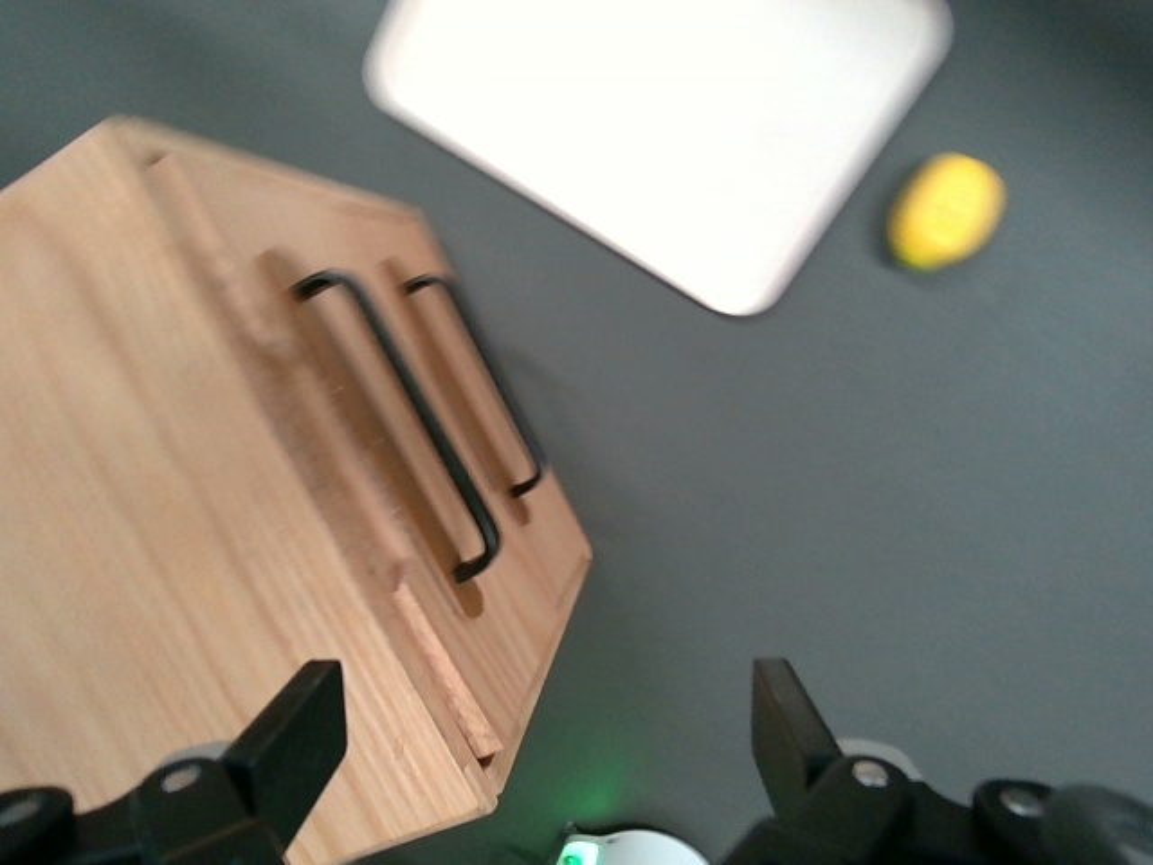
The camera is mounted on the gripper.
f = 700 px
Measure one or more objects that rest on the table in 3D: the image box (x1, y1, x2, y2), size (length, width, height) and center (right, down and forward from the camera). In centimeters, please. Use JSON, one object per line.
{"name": "yellow lemon", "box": [888, 153, 1005, 270], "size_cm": [8.5, 6.8, 4.3], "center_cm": [27.1, -16.1, 51.0]}

